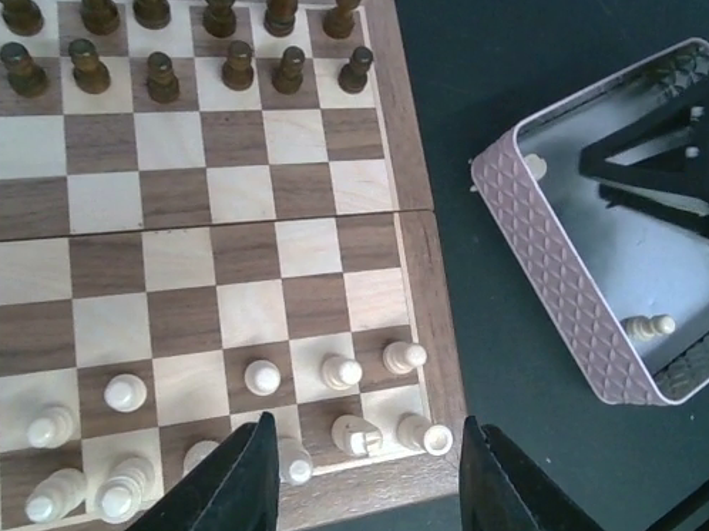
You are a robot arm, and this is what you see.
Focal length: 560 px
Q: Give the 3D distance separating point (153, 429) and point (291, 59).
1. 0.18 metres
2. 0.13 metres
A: 1
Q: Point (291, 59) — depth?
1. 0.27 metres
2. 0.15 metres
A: 1
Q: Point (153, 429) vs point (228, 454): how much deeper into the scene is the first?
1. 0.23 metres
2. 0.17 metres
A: 2
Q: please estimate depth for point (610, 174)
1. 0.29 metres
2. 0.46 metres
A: 1
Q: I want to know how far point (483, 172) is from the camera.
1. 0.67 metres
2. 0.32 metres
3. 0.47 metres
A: 2
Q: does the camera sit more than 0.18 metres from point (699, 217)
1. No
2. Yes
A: 2
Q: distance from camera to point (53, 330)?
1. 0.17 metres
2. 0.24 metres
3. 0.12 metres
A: 2
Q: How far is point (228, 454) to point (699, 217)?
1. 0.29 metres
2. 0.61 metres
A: 1
